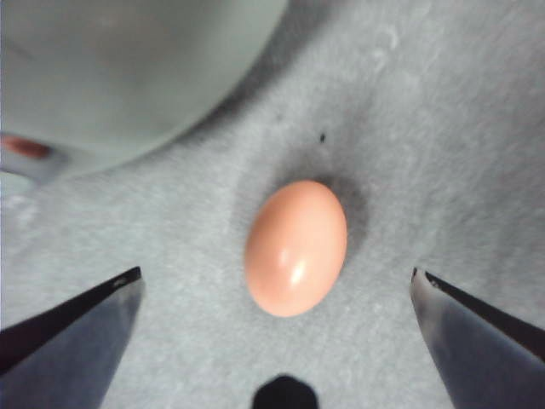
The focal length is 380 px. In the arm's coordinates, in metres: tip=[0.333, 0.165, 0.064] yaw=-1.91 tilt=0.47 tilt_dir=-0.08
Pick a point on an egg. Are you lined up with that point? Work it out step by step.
Egg: pixel (297, 245)
Where the gripper would land: (286, 270)
Error right in the image: about 0.005 m
Error up in the image: about 0.010 m
Image right, in the arm's axes = (cos(yaw), sin(yaw)) = (cos(-1.91), sin(-1.91)) = (-0.333, -0.943)
Image up, in the arm's axes = (-sin(yaw), cos(yaw)) = (0.943, -0.333)
Move = error right * image right + error up * image up = 0.005 * (-0.333, -0.943) + 0.010 * (0.943, -0.333) = (0.008, -0.008) m
Target = tip + move = (0.333, 0.165) + (0.008, -0.008) = (0.341, 0.157) m
Distance to move = sqrt(0.008^2 + (-0.008)^2) = 0.011 m
Lined up (within 0.02 m)? 0.011 < 0.02, so yes
